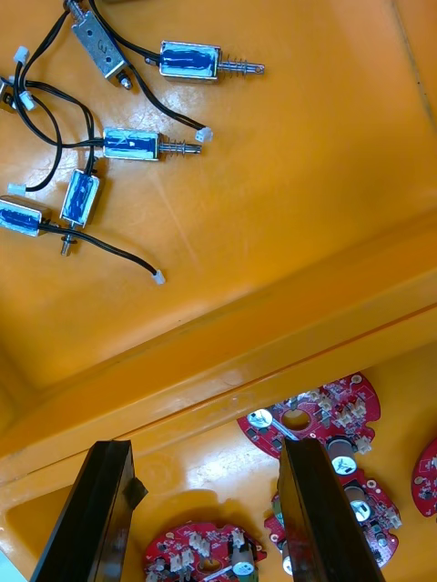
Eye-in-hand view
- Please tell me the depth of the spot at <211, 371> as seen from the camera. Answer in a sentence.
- The range from the camera to the spot at <211, 371> is 6.7 in.
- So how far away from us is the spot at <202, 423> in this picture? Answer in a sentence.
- The distance from the camera to the spot at <202, 423> comes out to 7.0 in.
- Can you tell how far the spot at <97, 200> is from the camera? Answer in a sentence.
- By my estimate, the spot at <97, 200> is 8.4 in from the camera.
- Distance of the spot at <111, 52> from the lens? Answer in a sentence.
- Along the camera's viewing axis, the spot at <111, 52> is 7.0 in out.
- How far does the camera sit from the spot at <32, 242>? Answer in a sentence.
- The camera is separated from the spot at <32, 242> by 8.8 in.
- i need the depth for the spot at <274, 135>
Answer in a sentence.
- The estimated depth of the spot at <274, 135> from the camera is 7.9 in.
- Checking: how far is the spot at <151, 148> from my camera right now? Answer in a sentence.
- Measured from the camera, the spot at <151, 148> is 7.6 in away.
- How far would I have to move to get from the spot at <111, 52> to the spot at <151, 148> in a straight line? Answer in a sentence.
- A string stretched from the spot at <111, 52> to the spot at <151, 148> would measure 2.0 in.
